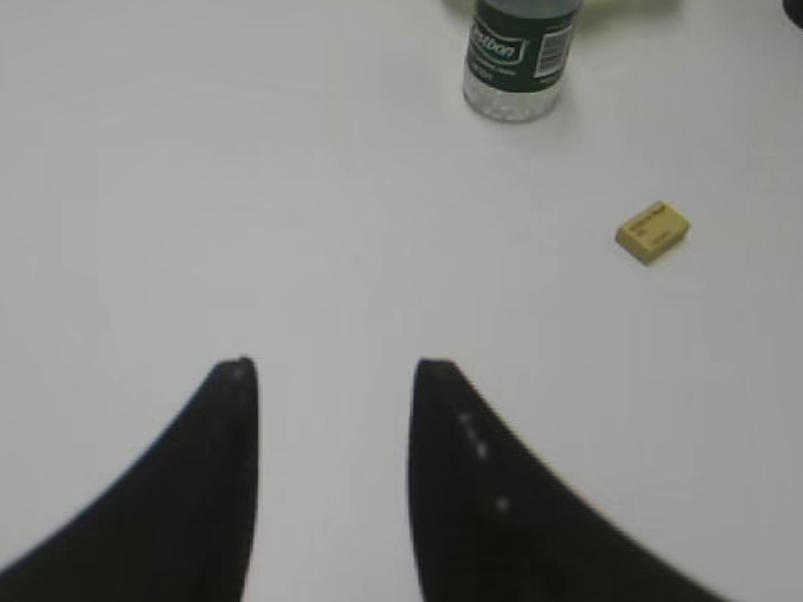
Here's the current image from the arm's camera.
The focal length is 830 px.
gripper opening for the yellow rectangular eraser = 0.023 m
